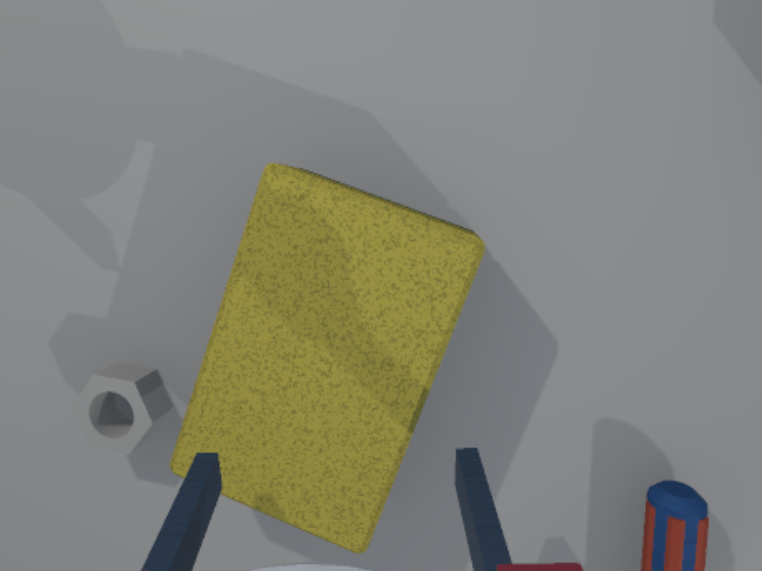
How far forward until the jaws are level with the spot at [606, 355] (centimetres)? Roughly is fine. Answer in a sentence. The spot at [606, 355] is 3 centimeters ahead.
my fingertips and the spot at [644, 463], less than 5 centimeters apart? no
Left or right of the claw is the spot at [606, 355]? Tell me briefly. Right, I think.
